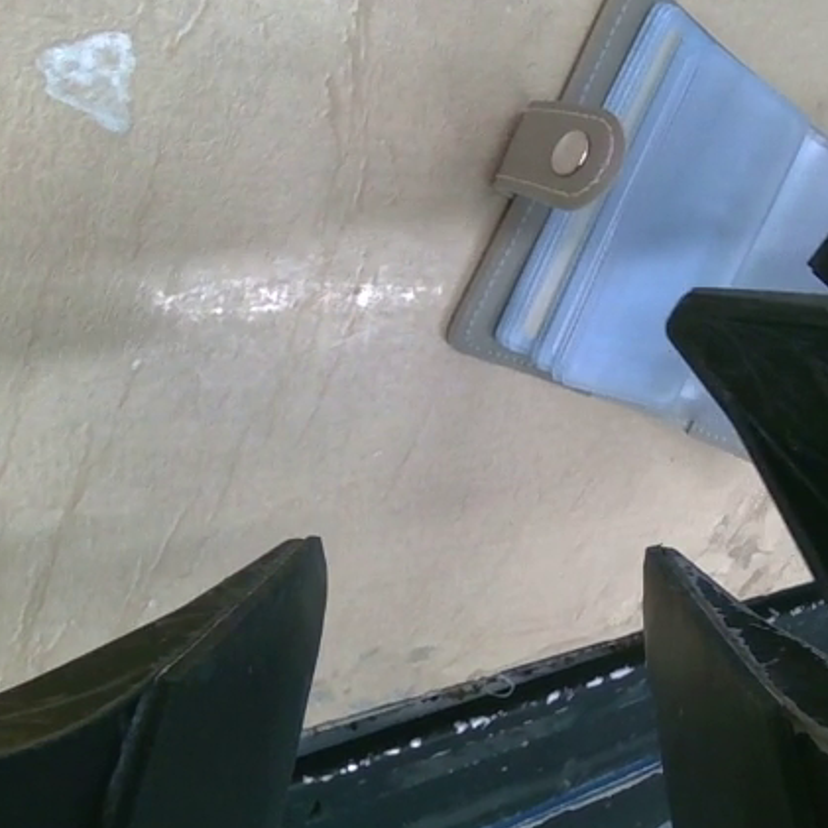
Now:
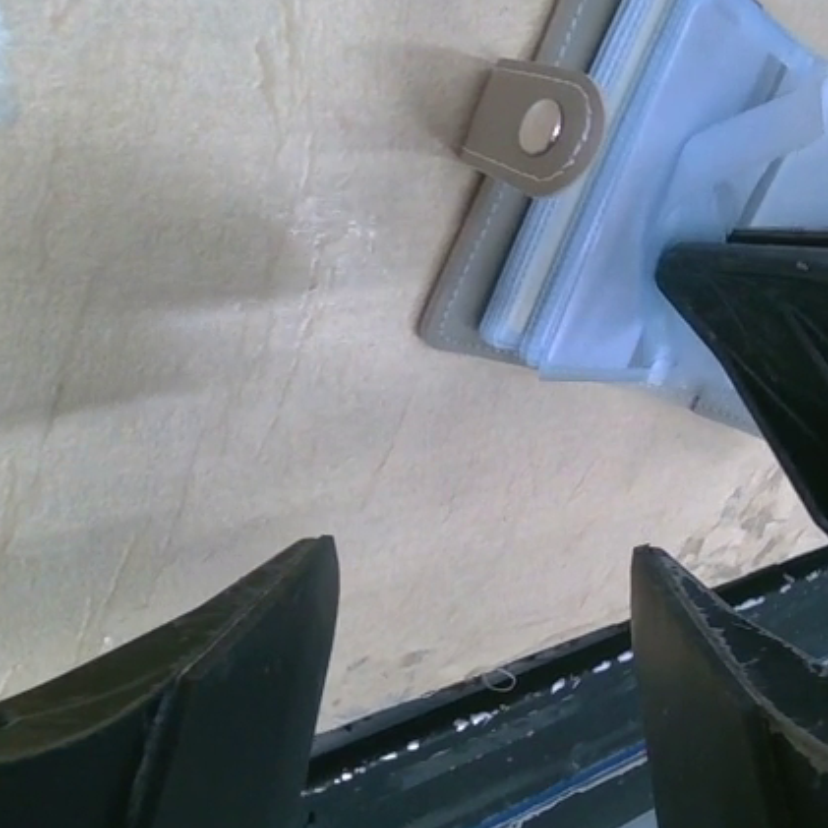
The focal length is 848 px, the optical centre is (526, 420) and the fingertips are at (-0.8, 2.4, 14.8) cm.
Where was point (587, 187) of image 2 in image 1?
[595, 215]
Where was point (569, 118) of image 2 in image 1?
[595, 146]
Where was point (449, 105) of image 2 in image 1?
[483, 141]
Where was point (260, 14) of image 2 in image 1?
[332, 56]
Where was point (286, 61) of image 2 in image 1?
[350, 96]
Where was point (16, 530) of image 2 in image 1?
[86, 489]
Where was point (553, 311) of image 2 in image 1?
[563, 327]
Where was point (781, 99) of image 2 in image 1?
[767, 154]
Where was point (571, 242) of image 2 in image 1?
[581, 263]
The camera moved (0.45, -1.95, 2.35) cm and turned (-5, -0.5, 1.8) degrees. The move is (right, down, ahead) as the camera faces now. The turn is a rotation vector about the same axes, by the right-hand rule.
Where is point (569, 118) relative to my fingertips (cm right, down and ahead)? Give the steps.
In image 1: (595, 146)
Lens distortion: small
Corrected for the turn = (595, 146) rotated by (5, 0.5, -1.8) degrees = (595, 59)
Shift in y = 59 - 118 = -59 px
Pixels from centre = 59 - 420 = -361 px
Depth = (focal length * move down - pixels from centre * move ahead) / shift = (848 * (-1.95) - (-361) * 2.35) / (-59) = (-1653.6 - (-848.35)) / (-59) = -805.25 / (-59) = 13.6 cm
Right of the camera = (x - centre x) * depth / focal length = (569 - 526) * 13.6 / 848 = 0.7 cm
Down from the camera = (y - centre y) * depth / focal length = (118 - 420) * 13.6 / 848 = -4.8 cm
Offset = (right, down, depth) - fingertips = (0.7, -4.8, 13.6) - (-0.8, 2.4, 14.8) = (1.5, -7.2, -1.2) cm
Is that point where the fingertips would close? no
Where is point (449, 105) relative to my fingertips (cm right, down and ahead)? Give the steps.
In image 1: (483, 141)
Lens distortion: small
Corrected for the turn = (483, 141) rotated by (5, 0.5, -1.8) degrees = (479, 58)
Shift in y = 58 - 105 = -47 px
Pixels from centre = 58 - 420 = -362 px
Depth = (focal length * move down - pixels from centre * move ahead) / shift = (848 * (-1.95) - (-362) * 2.35) / (-47) = (-1653.6 - (-850.7)) / (-47) = -802.9 / (-47) = 17.1 cm
Right of the camera = (x - centre x) * depth / focal length = (449 - 526) * 17.1 / 848 = -1.6 cm
Down from the camera = (y - centre y) * depth / focal length = (105 - 420) * 17.1 / 848 = -6.4 cm
Offset = (right, down, depth) - fingertips = (-1.6, -6.4, 17.1) - (-0.8, 2.4, 14.8) = (-0.8, -8.8, 2.3) cm
Is that point where the fingertips would close? no
